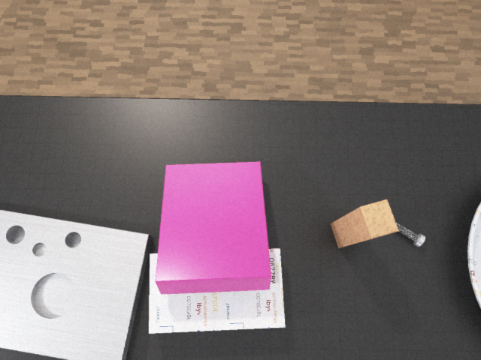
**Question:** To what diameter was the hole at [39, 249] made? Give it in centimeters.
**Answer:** 1.2

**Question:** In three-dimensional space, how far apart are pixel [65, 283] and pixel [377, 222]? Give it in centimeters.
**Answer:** 25.5

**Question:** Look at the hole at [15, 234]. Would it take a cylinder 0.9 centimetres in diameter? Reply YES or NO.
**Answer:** YES

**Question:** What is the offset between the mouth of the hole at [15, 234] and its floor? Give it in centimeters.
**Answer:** 1.1

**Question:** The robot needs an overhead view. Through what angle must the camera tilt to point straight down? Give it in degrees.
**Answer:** 14

